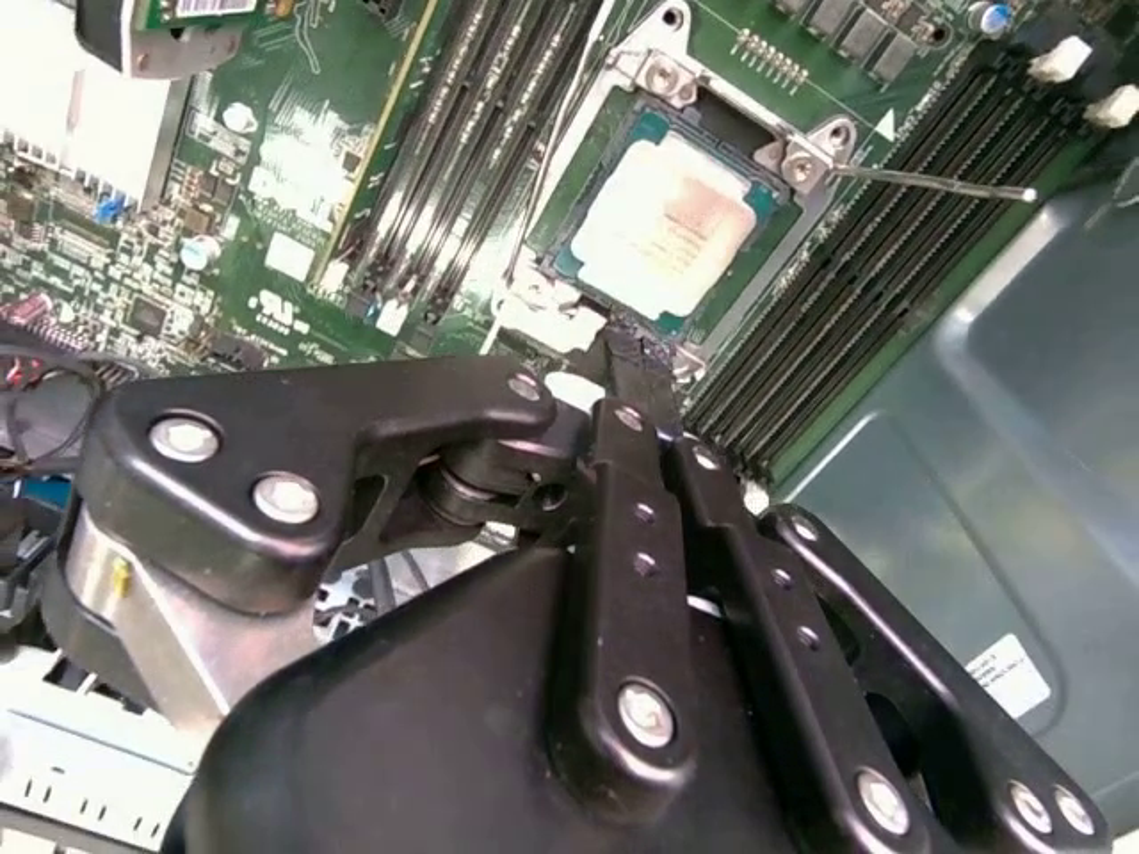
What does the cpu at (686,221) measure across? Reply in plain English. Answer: Approximately 1.7 inches.
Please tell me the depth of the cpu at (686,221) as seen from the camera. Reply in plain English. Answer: I'd estimate 8.0 inches.
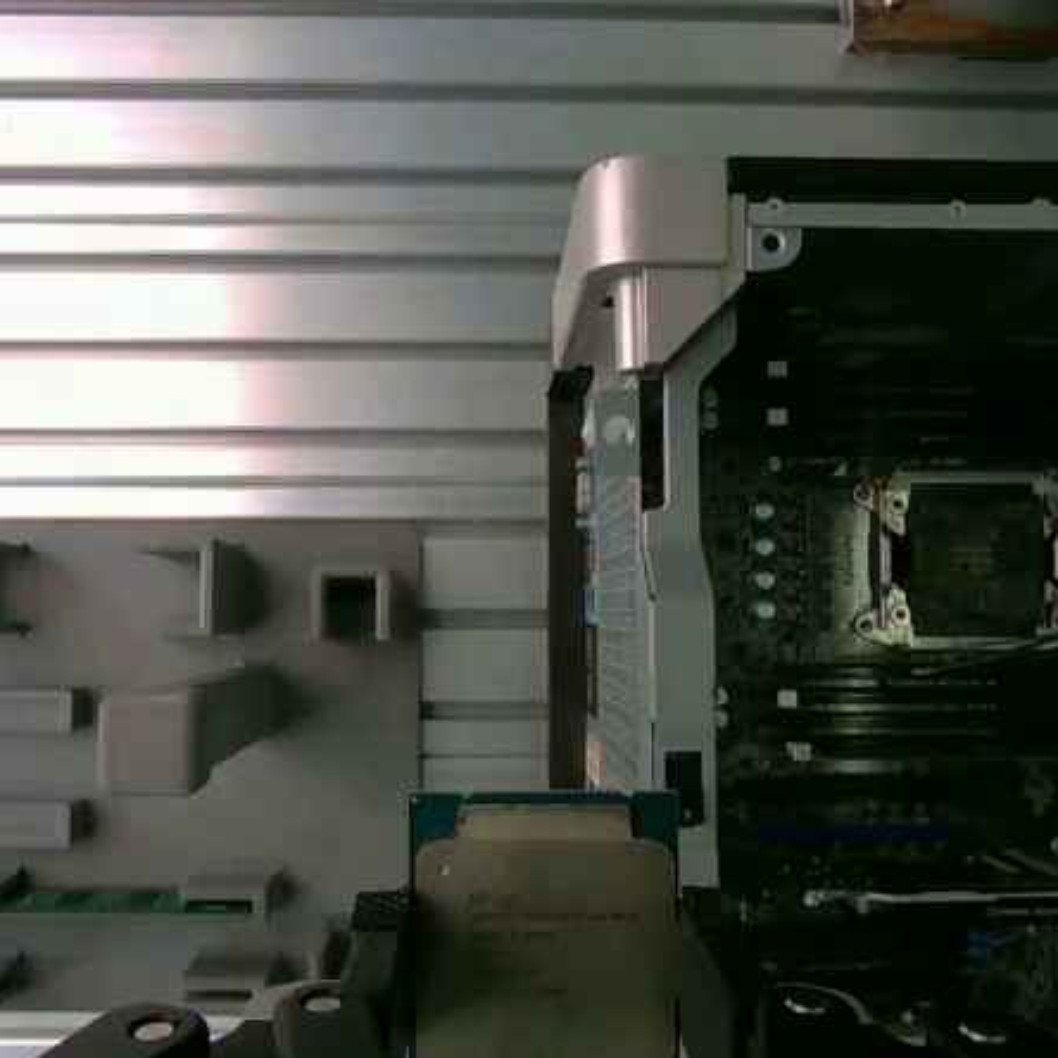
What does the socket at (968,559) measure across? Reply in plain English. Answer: Approximately 2.3 inches.
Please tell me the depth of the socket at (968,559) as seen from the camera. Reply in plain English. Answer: I'd estimate 15.6 inches.
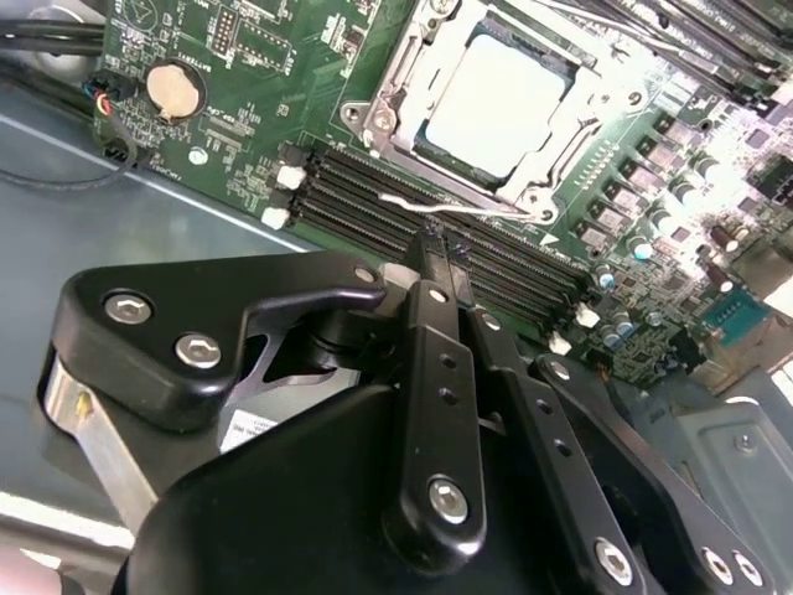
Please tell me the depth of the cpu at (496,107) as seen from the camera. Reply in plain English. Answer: I'd estimate 7.3 inches.
